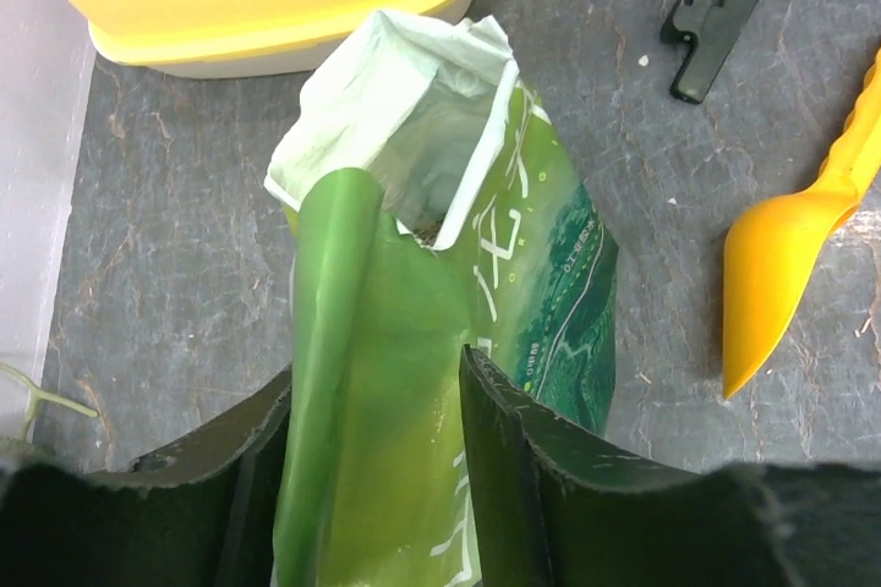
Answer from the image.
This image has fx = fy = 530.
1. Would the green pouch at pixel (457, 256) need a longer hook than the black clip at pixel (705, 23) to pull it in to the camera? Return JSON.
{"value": "no"}
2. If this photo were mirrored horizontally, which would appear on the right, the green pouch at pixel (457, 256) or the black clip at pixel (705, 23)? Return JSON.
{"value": "the green pouch"}
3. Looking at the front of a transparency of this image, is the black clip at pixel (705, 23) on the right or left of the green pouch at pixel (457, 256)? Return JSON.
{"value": "right"}
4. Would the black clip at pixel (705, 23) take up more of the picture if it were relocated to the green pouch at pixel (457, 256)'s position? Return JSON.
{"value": "yes"}
